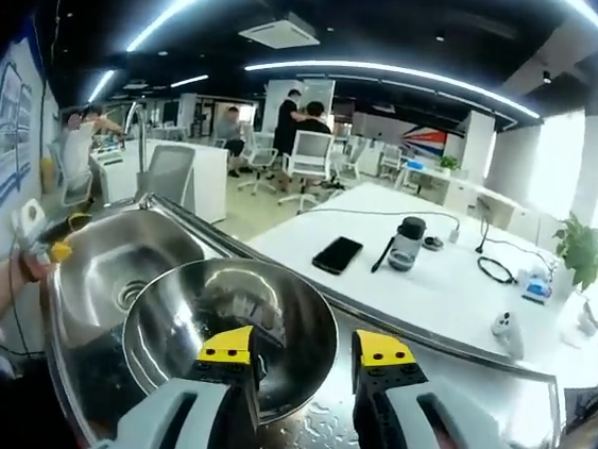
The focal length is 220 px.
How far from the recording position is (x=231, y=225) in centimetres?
228.2

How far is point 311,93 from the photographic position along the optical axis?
3948mm

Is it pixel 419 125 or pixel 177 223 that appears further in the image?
pixel 419 125

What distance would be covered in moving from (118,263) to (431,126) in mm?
5568

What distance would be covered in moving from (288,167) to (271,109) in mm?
2680

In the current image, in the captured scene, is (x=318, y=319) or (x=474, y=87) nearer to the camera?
(x=318, y=319)

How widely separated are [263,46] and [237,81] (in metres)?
1.647

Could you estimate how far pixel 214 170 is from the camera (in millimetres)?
1971

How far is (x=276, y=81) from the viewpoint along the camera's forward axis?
4.217 metres

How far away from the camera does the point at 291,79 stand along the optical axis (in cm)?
415.3

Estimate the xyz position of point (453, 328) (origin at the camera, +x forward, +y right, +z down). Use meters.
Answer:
(0.338, 0.305, 0.210)

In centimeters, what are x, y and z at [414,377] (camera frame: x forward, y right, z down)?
(5.7, 3.9, 5.3)

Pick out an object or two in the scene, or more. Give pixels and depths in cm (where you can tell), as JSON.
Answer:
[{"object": "sink", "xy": [106, 268]}, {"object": "steel bowl", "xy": [228, 321], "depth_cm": 22.7}]

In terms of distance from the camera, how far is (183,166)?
905mm

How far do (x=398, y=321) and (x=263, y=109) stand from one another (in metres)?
5.076

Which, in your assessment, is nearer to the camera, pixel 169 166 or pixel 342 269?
pixel 342 269

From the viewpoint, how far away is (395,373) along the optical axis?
0.061 meters

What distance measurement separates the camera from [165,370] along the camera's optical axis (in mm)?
138
